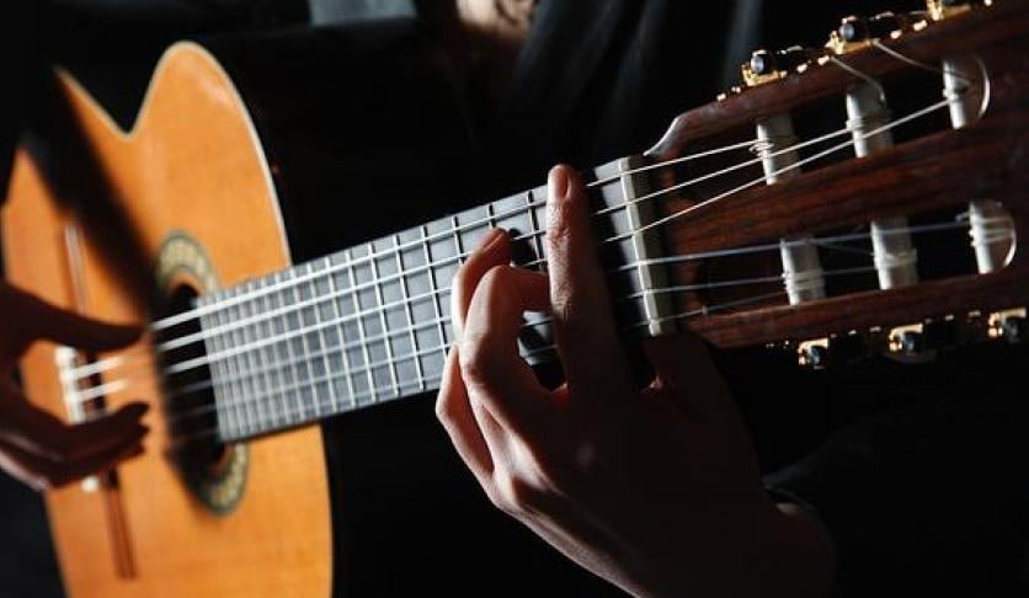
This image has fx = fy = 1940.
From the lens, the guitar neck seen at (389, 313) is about 0.673 meters away.
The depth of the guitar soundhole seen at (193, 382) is 0.821 meters.
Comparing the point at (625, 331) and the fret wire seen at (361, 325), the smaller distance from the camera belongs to the point at (625, 331).
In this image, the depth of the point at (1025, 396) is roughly 0.655 meters.
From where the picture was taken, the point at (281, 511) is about 0.764 meters away.
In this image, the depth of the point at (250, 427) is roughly 0.773 meters.
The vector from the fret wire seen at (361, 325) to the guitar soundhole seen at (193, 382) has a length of 0.158 meters.
